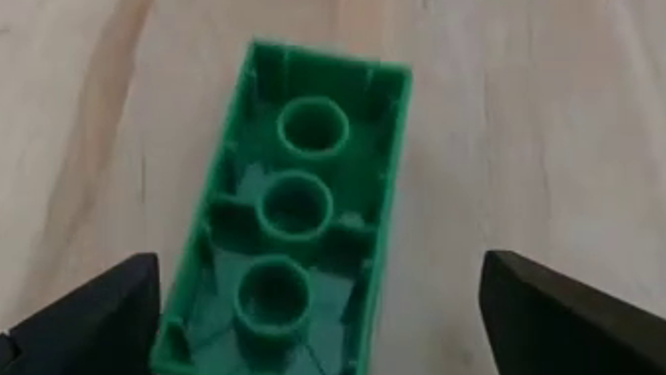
Are my finger tips less than 0.02 meters off from the flat green brick near (290, 233)?
yep
